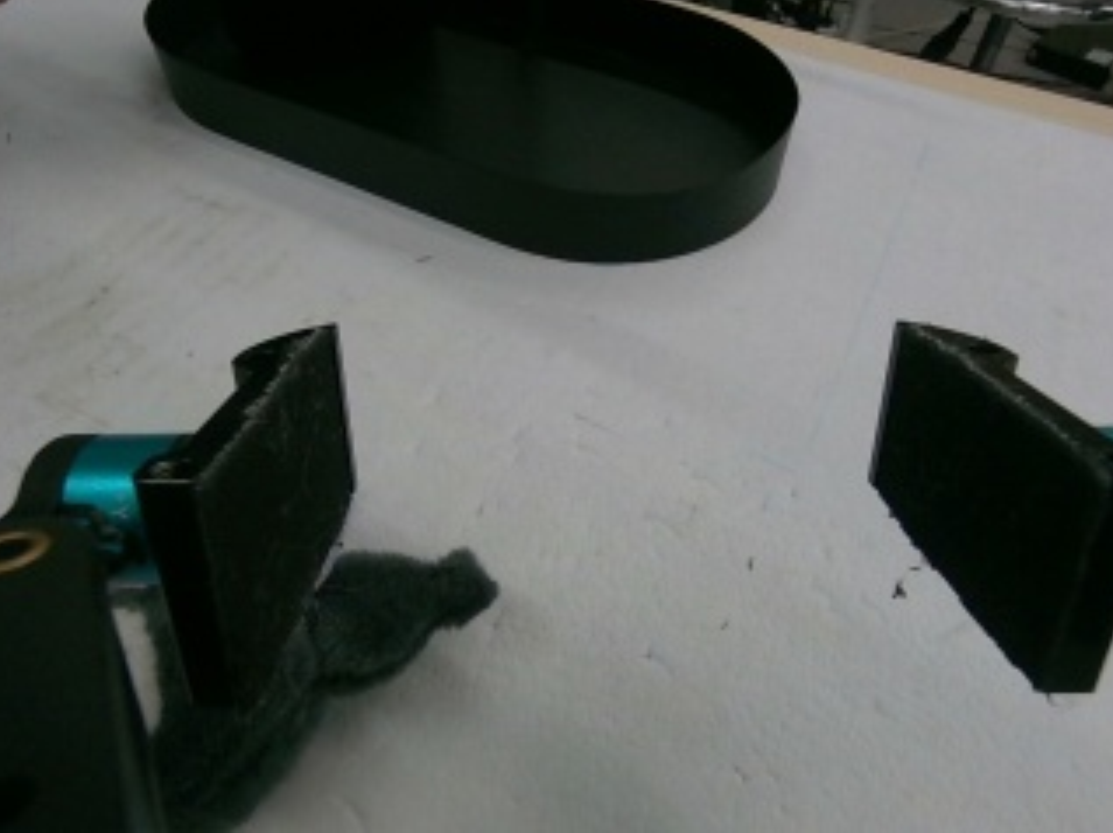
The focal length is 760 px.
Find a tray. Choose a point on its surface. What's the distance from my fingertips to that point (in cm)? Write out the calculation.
Where the fingertips would meet: at (612, 456), depth ≈ 11.2 cm
Tray: at (572, 124), depth ≈ 33.5 cm
Forward = object depth − fingertip depth = 33.5 − 11.2 = 22.3 cm
Right of the fingertips ≈ 0.0 cm
Down from the fingertips ≈ -13.4 cm
Distance = √(forward² + right² + down²) = √(22.3² + 0.0² + (-13.4)²) = 26.0 cm
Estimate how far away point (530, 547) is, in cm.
20.0
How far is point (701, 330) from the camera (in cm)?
25.4
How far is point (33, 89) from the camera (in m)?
0.348
